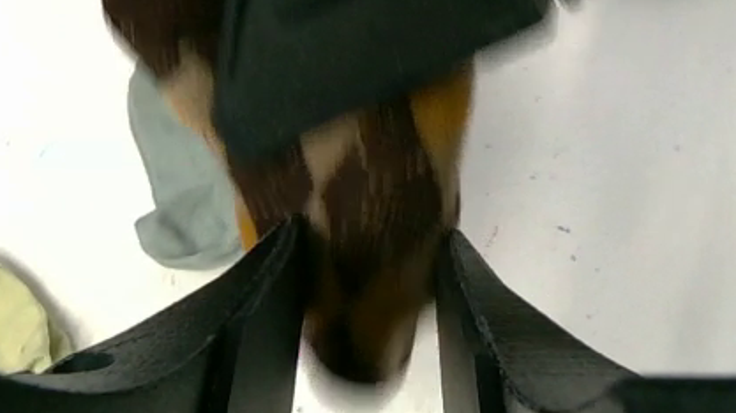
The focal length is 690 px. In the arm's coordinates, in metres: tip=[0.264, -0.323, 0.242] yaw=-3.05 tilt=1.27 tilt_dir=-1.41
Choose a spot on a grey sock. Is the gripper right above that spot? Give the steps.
Grey sock: at (189, 233)
Going straight down, the gripper lands at: (374, 242)
Gap right in the image: about -0.168 m
Gap up in the image: about 0.066 m
Image right, in the arm's axes = (cos(yaw), sin(yaw)) = (cos(-3.05), sin(-3.05)) = (-0.996, -0.091)
Image up, in the arm's axes = (-sin(yaw), cos(yaw)) = (0.091, -0.996)
Move = gap right * image right + gap up * image up = -0.168 * (-0.996, -0.091) + 0.066 * (0.091, -0.996) = (0.173, -0.050) m
New position = tip + move = (0.264, -0.323) + (0.173, -0.050) = (0.437, -0.373) m
Distance to move = sqrt(0.173^2 + (-0.050)^2) = 0.180 m
Lined up (within 0.02 m)? 0.180 >= 0.02, so no
